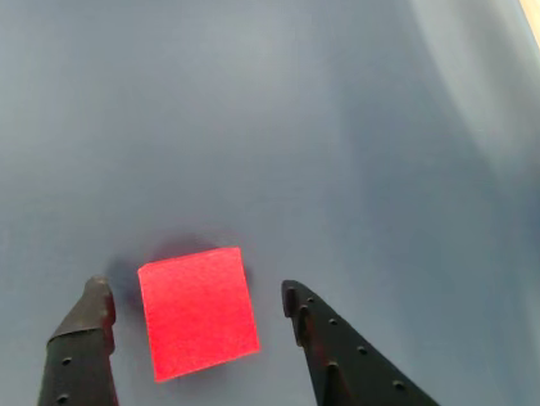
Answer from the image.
What's the length of the vector from pixel (107, 270) to the red cube seen at (198, 310)? approximately 42 millimeters
Depth reading at the red cube seen at (198, 310)? approximately 147 millimeters
what is distance of pixel (132, 328) to the camera approximately 164 millimeters
